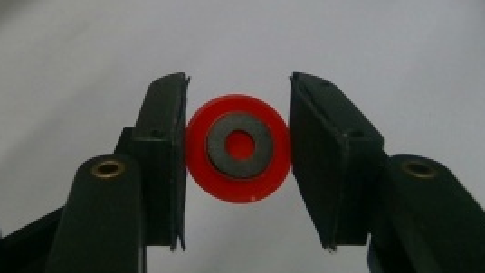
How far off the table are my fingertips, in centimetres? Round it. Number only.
7
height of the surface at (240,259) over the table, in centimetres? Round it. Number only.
0
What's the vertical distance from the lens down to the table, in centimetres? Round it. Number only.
17
